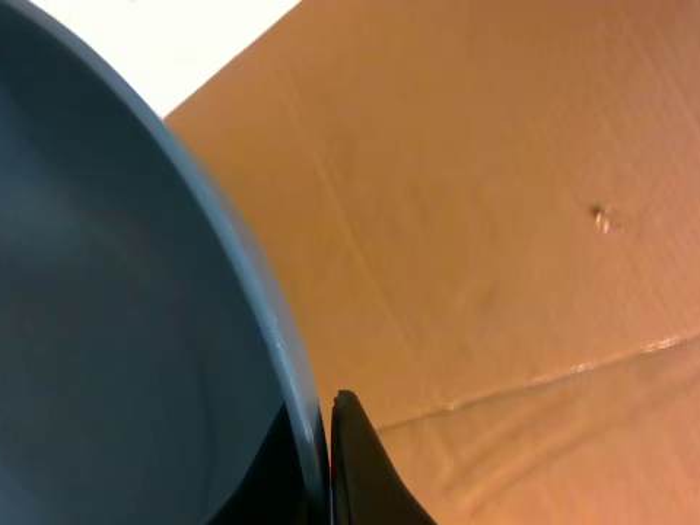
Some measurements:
What is the distance between the camera and the spot at (509, 496)? Around 0.44 meters
What's the z-distance of the spot at (206, 336) from the camera? Around 0.11 meters
What distance separates the spot at (183, 312) from the spot at (519, 44)? Around 0.36 meters
does the spot at (519, 44) exceed 0.7 meters in distance from the camera
Return a boolean. False
How far apart are the spot at (509, 496) and the spot at (662, 146) in real space, point to point? Around 0.32 meters
I wonder if the spot at (26, 318) is further away from the camera than the spot at (662, 146). Return a boolean. False
